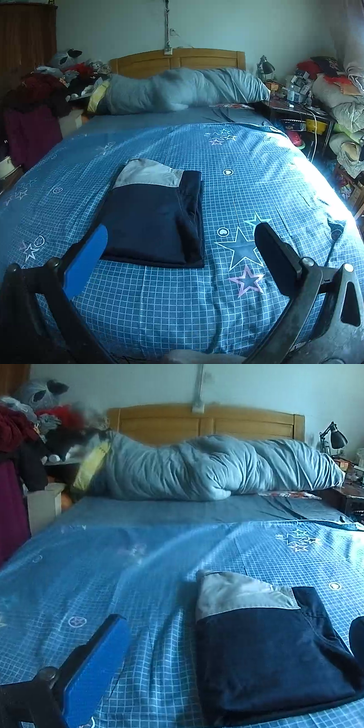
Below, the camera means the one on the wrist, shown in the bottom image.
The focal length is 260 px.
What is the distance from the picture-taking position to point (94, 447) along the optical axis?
1516 mm

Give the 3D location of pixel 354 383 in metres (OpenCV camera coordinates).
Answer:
(1.358, -1.389, 1.513)

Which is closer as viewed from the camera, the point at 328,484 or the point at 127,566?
the point at 127,566

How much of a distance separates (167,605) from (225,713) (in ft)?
1.081

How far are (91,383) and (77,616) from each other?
1.879 metres

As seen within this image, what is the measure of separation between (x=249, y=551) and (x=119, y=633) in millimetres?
758

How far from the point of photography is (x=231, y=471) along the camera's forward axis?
1307 millimetres

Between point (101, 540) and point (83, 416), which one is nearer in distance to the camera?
point (101, 540)

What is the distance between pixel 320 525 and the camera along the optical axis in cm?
99.1

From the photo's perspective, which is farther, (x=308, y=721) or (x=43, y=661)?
(x=43, y=661)

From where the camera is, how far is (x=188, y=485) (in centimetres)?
131.7

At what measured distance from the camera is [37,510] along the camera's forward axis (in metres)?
1.317

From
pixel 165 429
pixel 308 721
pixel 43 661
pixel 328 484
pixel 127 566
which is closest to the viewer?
pixel 308 721

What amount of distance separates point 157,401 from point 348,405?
1555 mm

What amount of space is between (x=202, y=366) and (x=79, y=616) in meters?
1.865

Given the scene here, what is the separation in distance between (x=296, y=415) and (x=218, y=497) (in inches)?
42.17

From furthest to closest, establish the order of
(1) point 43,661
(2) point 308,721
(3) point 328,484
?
(3) point 328,484 > (1) point 43,661 > (2) point 308,721

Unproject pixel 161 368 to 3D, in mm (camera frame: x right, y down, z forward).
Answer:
(-226, -1322, 1654)

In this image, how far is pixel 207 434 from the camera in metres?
1.813

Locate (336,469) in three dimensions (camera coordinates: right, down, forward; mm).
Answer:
(890, -461, 1294)

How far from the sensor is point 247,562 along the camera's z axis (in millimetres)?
763

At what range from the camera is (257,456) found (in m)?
1.382

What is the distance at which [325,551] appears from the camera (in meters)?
0.781
